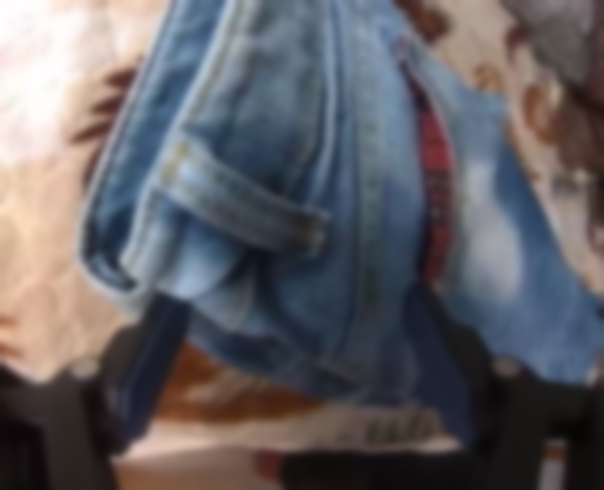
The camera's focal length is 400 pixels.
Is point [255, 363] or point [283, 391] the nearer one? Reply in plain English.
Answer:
Weighing point [255, 363] against point [283, 391] for camera distance, the nearer is point [255, 363].
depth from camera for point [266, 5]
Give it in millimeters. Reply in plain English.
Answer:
Point [266, 5] has a depth from the camera of 110 millimetres.
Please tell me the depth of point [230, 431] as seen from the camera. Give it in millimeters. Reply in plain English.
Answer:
From the viewpoint of this photo, point [230, 431] is 181 millimetres away.
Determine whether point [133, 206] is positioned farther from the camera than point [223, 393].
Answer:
nope
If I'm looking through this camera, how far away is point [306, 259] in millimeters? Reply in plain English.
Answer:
In camera coordinates, point [306, 259] has a depth of 124 millimetres.
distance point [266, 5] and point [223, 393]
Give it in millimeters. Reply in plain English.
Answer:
The vector from point [266, 5] to point [223, 393] has a length of 158 millimetres.
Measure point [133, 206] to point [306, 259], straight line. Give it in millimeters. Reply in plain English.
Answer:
The Euclidean distance from point [133, 206] to point [306, 259] measures 61 millimetres.
